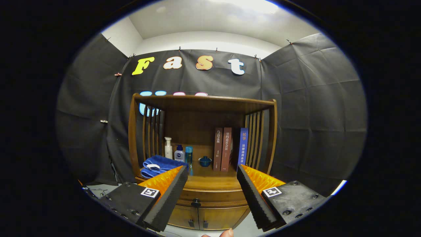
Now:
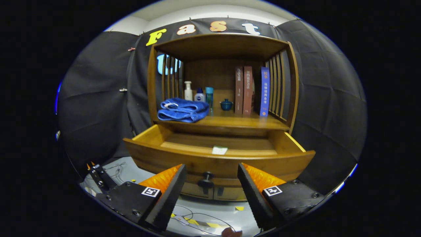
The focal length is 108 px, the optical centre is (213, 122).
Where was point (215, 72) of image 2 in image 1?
[195, 126]
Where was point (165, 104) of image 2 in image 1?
[148, 165]
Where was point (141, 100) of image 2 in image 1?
[120, 136]
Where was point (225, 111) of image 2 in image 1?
[204, 168]
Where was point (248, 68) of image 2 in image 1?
[228, 130]
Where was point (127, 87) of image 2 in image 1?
[108, 119]
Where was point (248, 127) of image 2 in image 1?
[226, 191]
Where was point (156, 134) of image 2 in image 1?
hidden
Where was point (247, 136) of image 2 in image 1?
hidden
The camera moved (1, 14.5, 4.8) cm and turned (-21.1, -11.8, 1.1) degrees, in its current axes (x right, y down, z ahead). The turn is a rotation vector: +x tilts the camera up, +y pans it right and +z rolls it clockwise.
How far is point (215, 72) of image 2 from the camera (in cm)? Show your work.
In image 1: (195, 126)
Lens distortion: too large to triangulate
Depth ~ 63.6 cm
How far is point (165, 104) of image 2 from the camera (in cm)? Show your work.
In image 1: (148, 165)
Lens distortion: too large to triangulate
Depth ~ 41.5 cm
